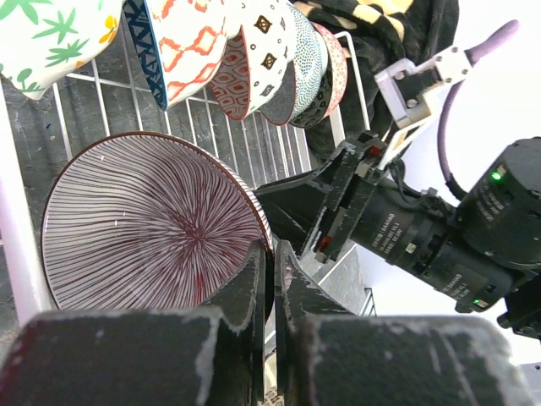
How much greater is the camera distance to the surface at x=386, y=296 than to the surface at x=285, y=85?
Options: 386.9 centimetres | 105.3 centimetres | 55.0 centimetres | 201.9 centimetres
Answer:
55.0 centimetres
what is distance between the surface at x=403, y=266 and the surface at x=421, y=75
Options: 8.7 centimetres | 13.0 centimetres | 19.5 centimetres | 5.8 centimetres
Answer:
13.0 centimetres
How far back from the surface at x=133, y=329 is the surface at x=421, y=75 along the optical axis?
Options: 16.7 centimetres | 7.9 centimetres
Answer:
16.7 centimetres
